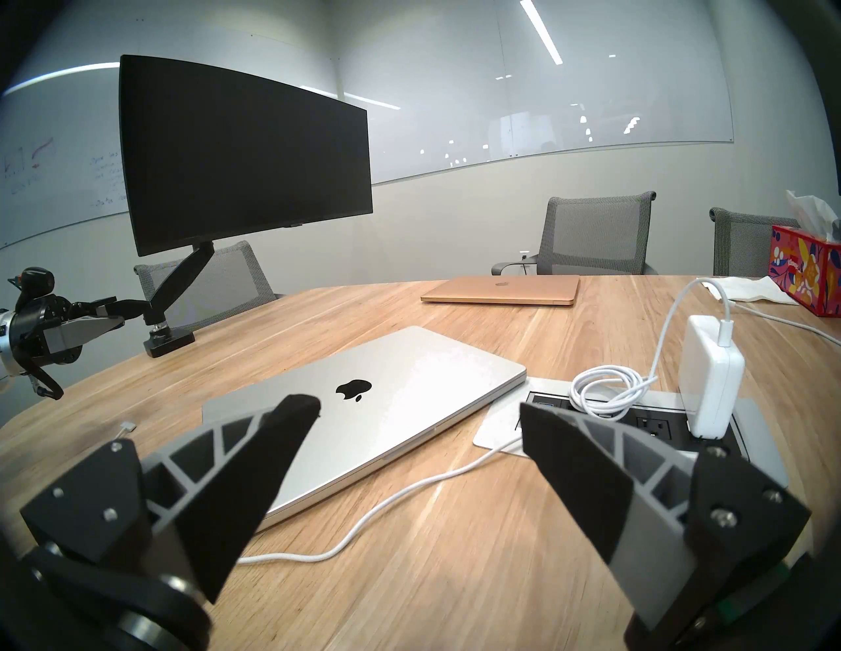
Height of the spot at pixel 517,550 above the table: 0.000 m
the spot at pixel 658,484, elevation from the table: 0.130 m
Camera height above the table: 0.188 m
